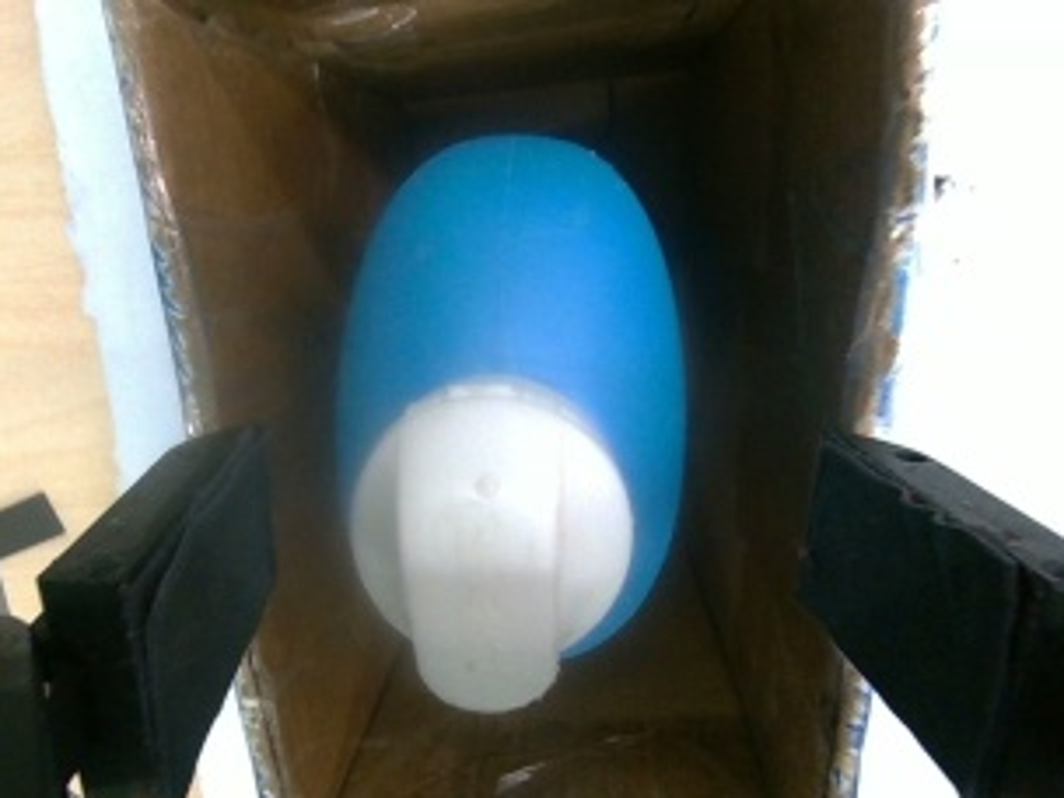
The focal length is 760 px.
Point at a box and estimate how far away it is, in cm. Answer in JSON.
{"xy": [743, 99], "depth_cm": 16.1}
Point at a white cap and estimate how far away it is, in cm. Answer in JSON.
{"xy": [491, 516], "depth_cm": 8.0}
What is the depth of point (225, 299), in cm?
12.3
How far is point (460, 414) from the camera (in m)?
0.09
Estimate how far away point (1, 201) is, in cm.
29.7
